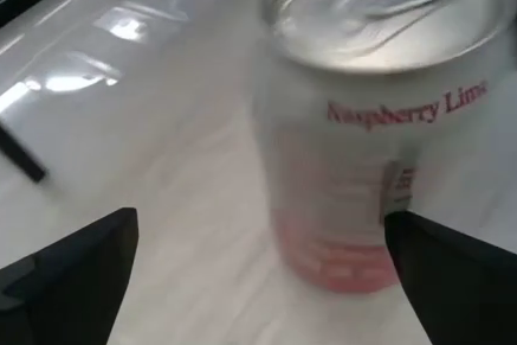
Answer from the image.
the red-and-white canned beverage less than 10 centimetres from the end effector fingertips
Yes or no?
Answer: yes
